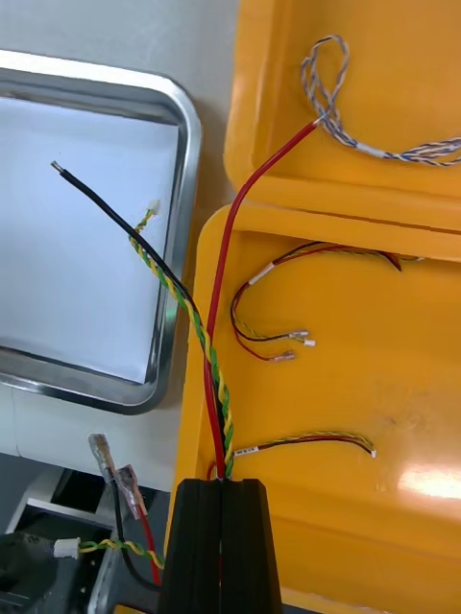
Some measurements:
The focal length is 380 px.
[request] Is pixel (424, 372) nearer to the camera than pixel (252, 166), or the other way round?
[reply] pixel (252, 166)
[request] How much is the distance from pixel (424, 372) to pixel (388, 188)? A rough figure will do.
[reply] 146 millimeters
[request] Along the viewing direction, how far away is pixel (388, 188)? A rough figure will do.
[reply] 264 millimeters
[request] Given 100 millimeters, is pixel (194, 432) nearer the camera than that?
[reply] nope
